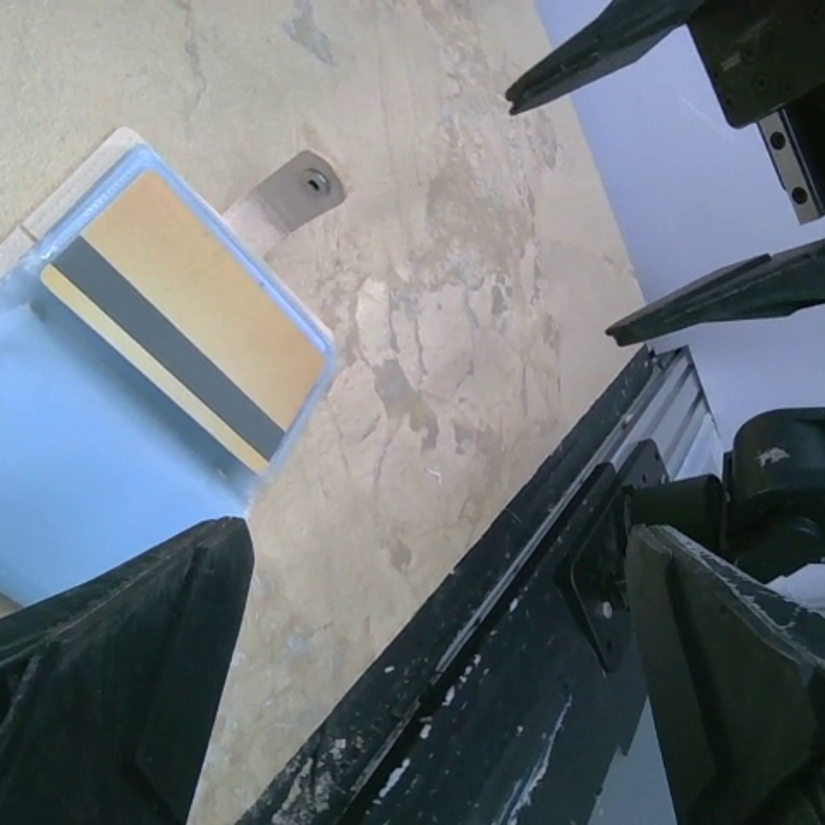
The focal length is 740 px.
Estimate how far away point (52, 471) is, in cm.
18.6
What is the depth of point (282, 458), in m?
0.268
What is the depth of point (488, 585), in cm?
35.7
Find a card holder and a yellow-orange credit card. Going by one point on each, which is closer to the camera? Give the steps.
Card holder: pixel (86, 428), depth ≈ 19.6 cm
Yellow-orange credit card: pixel (146, 275), depth ≈ 21.6 cm
Comparison: 19.6 < 21.6
Closer: card holder
